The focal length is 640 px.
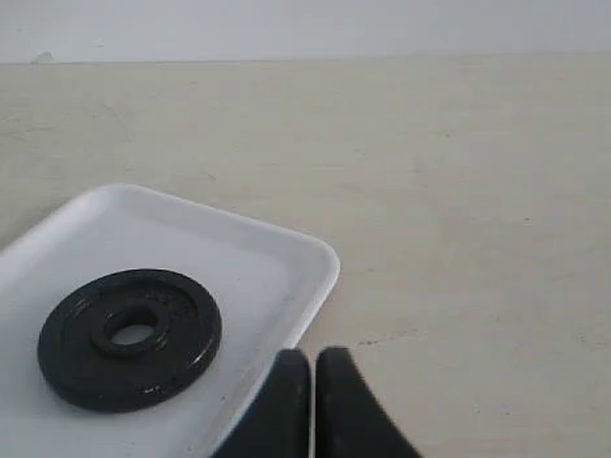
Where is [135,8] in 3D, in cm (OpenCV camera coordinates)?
(-16.2, -21.1, 62.2)

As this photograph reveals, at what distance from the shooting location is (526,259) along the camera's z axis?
41.0 centimetres

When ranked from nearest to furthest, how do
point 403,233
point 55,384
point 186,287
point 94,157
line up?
point 55,384
point 186,287
point 403,233
point 94,157

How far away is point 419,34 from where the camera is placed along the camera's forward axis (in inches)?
25.42

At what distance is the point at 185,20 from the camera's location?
630 mm

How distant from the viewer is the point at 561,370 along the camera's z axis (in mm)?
339

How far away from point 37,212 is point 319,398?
1.334ft

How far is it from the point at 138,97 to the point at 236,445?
55.5 centimetres

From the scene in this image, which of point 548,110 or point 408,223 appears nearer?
point 408,223

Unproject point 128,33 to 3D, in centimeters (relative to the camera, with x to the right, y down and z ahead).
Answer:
(-17.3, -19.2, 63.7)

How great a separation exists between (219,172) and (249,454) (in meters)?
0.425

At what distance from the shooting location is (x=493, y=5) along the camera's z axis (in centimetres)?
62.9

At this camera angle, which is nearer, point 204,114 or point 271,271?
point 271,271

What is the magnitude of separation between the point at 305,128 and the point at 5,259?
256 mm

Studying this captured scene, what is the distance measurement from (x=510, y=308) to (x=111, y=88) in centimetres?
42.4

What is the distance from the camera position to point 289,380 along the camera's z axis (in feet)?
0.332

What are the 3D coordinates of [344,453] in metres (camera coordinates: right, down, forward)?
(0.005, 0.028, 0.081)

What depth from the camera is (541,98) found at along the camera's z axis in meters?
0.592

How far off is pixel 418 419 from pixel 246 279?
137 mm

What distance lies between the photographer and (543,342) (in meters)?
0.355

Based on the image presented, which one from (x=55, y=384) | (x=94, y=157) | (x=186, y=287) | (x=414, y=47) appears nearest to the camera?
(x=55, y=384)

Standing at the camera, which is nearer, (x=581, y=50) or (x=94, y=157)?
(x=94, y=157)

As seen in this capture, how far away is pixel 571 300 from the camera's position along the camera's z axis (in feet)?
1.249
